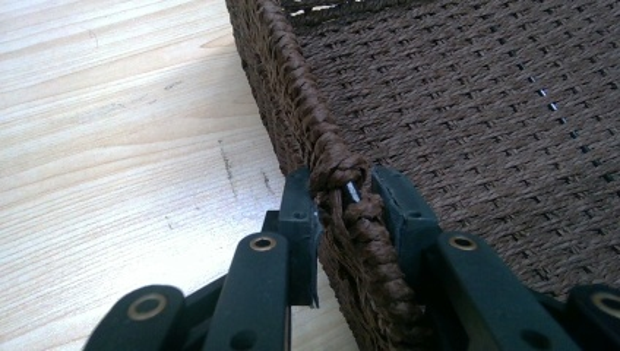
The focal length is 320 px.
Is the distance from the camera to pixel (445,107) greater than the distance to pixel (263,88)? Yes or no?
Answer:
yes
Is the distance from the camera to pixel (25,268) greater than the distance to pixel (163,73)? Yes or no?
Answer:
no
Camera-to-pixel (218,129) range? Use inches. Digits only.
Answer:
8.4
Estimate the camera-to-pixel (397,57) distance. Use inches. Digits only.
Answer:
8.6
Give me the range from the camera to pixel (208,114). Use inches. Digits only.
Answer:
8.6
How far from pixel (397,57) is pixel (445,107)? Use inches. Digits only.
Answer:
1.9
